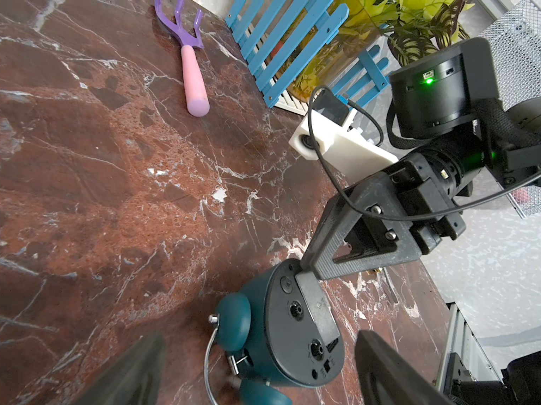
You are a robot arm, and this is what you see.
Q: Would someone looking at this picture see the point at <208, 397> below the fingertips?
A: Yes.
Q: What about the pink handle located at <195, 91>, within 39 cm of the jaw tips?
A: Yes.
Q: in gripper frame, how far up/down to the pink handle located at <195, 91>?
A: Up: 7.8 cm.
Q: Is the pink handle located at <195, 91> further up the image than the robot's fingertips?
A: Yes.
